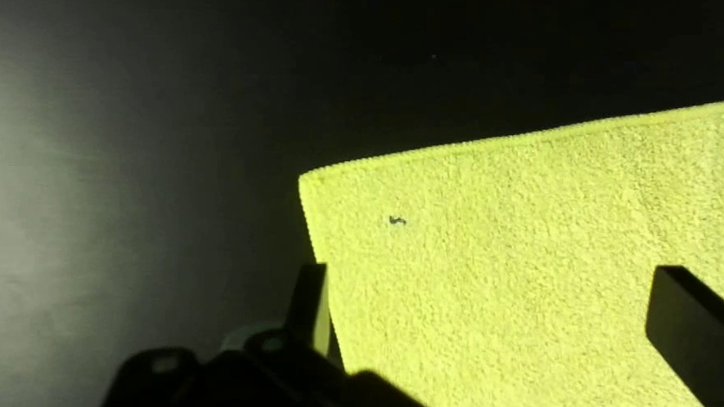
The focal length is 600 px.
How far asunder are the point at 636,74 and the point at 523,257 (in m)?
0.108

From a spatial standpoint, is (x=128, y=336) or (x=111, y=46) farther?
(x=128, y=336)

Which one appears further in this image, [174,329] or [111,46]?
[174,329]

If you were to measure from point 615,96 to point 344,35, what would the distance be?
5.43 inches

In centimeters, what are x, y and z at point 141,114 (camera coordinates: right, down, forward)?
(-10.7, -4.3, 29.4)

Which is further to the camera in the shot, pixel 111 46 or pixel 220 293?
pixel 220 293

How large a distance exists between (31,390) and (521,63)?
311mm

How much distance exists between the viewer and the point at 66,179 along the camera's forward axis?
11.87 inches

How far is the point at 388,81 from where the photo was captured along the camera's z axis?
292 mm

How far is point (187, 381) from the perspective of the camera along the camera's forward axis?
0.104 m

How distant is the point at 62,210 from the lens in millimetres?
305

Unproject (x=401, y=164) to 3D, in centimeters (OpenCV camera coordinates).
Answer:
(2.0, -2.0, 30.3)

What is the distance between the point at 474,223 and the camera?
31.1 cm

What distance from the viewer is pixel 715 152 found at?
0.303 meters

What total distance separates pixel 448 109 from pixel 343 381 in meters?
0.218

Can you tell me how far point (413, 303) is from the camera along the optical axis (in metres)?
0.323

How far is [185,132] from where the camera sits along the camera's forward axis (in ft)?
0.972
